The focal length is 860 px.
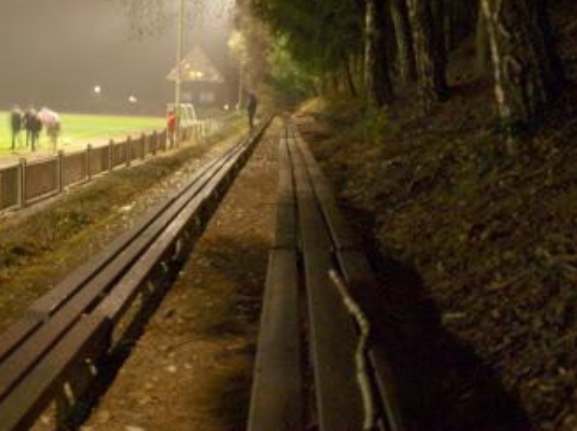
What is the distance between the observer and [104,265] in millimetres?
6040

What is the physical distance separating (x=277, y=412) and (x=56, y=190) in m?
13.7

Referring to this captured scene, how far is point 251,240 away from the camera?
9.19 m

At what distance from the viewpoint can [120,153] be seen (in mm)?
21519

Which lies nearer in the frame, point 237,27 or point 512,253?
point 512,253

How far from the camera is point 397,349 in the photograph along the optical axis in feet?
13.0

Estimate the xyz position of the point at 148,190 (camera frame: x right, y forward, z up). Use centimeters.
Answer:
(-254, 1556, 46)

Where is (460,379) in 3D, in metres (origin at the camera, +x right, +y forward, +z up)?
(0.85, 4.25, -0.81)

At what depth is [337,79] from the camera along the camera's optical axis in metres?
36.4

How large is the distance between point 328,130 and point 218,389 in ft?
69.3

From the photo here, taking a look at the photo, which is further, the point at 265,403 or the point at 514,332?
the point at 514,332

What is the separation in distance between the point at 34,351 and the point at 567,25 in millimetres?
14042

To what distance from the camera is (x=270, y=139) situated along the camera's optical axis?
26.7 m

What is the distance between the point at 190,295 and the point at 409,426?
4.18 meters

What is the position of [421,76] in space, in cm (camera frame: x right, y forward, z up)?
(207, 1343, 217)

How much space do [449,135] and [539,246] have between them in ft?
17.1

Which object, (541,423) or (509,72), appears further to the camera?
(509,72)

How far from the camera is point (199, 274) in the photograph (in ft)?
25.0

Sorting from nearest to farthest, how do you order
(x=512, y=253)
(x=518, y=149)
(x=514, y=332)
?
(x=514, y=332)
(x=512, y=253)
(x=518, y=149)

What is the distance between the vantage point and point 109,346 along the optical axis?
5175 millimetres

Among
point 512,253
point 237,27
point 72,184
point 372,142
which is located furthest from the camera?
point 237,27

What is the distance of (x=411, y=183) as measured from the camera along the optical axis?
8.80 metres

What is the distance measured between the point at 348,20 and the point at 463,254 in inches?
638
